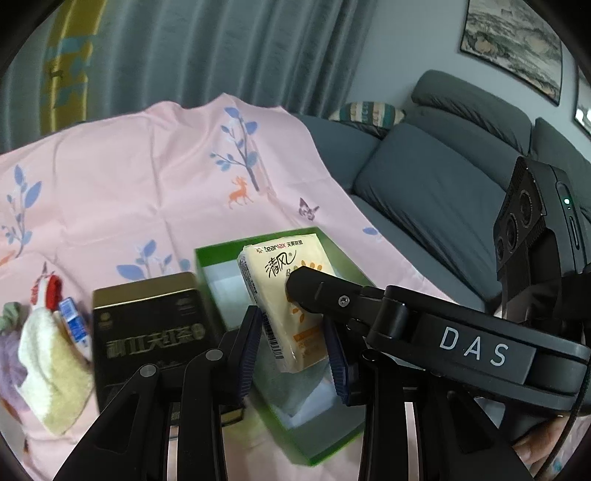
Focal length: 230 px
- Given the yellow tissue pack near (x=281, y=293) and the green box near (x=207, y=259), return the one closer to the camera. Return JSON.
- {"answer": "yellow tissue pack"}
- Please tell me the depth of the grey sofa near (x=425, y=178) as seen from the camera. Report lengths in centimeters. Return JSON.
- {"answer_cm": 61.7}
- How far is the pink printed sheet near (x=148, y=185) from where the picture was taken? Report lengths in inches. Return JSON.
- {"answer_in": 15.6}
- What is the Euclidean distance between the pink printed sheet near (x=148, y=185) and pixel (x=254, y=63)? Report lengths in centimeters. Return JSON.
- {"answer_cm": 76.9}
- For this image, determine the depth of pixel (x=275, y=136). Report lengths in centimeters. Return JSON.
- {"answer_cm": 53.1}
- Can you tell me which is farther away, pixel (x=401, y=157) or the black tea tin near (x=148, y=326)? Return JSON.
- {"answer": "pixel (x=401, y=157)"}
